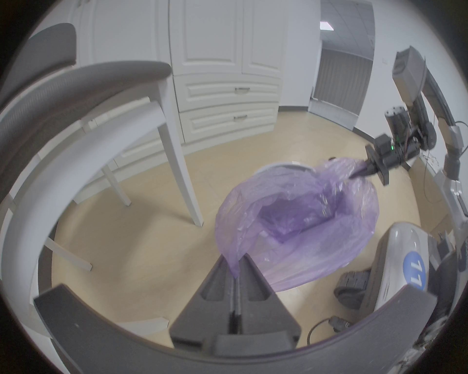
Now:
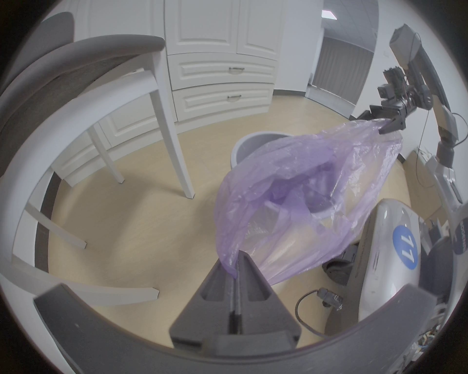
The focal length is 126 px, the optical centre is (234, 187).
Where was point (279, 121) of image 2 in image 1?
[285, 139]
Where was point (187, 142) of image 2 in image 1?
[195, 164]
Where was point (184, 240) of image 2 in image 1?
[194, 270]
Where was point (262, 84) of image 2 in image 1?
[267, 103]
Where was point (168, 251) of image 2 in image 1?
[178, 281]
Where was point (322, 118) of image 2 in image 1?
[327, 132]
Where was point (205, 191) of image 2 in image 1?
[214, 218]
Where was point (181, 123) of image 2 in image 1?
[188, 144]
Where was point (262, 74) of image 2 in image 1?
[267, 93]
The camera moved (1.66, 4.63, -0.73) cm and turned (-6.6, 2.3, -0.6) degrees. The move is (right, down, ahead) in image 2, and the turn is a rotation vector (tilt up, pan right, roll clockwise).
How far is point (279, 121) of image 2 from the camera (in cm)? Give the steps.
Match in image 1: (285, 139)
Lens distortion: too large to triangulate
Estimated depth ≈ 91.3 cm
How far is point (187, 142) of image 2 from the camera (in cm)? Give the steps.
Match in image 1: (195, 164)
Lens distortion: small
With the camera's turn undone = (195, 164) rotated by (6.6, -2.3, 0.6) degrees = (188, 148)
Disparity in y = 148 - 142 = 6 px, too small to triangulate
Estimated depth ≈ 66.1 cm
